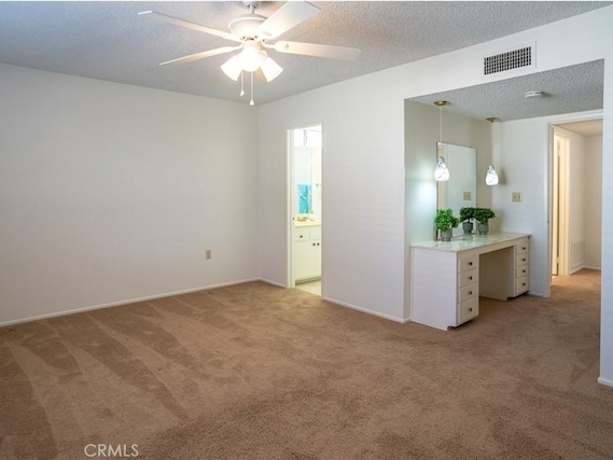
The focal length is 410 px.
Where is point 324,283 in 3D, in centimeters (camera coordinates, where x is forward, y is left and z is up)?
(469, -21, -62)

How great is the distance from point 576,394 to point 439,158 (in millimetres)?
2430

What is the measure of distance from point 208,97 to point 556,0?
3714 mm

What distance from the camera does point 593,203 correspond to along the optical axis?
6.55 m

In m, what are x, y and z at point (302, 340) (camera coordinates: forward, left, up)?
(3.45, 0.04, -0.94)

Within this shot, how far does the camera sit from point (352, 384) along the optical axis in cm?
268

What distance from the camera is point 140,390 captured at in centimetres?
257

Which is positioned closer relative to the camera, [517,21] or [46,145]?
[517,21]

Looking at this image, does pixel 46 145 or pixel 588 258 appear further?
pixel 588 258

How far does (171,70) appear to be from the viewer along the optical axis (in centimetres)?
390

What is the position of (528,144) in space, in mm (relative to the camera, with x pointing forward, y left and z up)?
(4913, -2637, 1012)

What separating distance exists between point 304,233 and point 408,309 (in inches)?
78.6

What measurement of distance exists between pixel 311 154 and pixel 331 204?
2.07 m

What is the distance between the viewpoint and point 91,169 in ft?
13.8

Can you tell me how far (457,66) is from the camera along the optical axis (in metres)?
3.38

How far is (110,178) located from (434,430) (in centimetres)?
389

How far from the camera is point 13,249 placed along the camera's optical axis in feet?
12.5

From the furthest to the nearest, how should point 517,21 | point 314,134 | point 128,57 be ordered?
point 314,134 > point 128,57 > point 517,21

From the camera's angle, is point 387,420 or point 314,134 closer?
point 387,420

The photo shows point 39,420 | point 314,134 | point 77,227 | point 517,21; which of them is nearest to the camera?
point 39,420

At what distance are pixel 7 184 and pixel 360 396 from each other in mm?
3649

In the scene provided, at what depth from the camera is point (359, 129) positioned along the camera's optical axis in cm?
419

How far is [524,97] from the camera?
3.73 m
